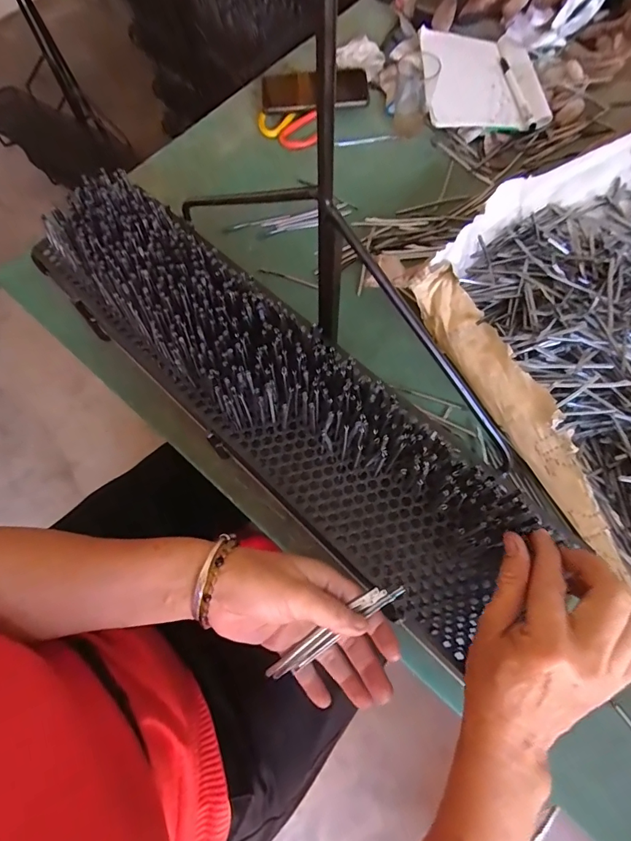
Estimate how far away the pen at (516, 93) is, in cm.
62.6
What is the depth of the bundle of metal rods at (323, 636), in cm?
31.0
